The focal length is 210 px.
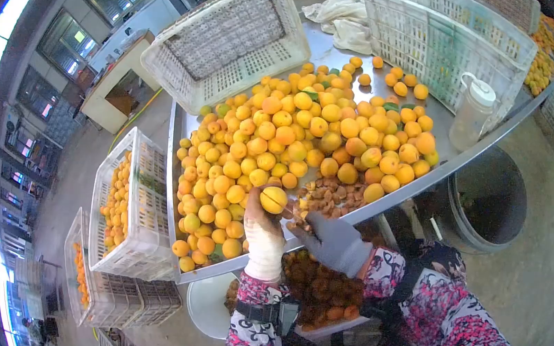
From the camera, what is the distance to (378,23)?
480 mm

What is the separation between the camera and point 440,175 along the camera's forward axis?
0.347 metres

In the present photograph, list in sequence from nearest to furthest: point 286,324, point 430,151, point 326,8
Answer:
point 286,324, point 430,151, point 326,8

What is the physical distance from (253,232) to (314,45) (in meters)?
0.797

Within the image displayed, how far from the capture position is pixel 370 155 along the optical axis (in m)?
0.409

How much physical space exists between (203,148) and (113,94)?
7.460ft

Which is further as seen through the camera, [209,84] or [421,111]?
[209,84]

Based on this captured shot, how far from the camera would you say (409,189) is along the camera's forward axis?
35.5 centimetres

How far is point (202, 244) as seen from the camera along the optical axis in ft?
1.546

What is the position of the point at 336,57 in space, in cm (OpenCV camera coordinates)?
(21.3, -42.4, 66.8)

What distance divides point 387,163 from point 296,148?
0.671 ft

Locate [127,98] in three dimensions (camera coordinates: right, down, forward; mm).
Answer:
(-1765, -903, 1926)

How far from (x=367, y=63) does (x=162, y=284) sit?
1306mm

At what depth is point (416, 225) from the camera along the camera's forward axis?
660 millimetres

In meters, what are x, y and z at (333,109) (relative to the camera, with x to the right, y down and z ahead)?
(0.128, -0.145, 0.459)

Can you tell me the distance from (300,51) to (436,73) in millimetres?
489

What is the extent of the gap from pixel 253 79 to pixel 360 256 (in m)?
0.694

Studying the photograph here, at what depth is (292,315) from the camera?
275mm

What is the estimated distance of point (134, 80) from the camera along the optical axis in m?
2.153

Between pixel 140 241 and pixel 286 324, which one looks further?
pixel 140 241

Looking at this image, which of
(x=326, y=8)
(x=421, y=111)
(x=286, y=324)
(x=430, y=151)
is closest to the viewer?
(x=286, y=324)

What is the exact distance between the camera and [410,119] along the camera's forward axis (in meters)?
0.442

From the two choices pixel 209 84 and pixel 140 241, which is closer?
pixel 140 241
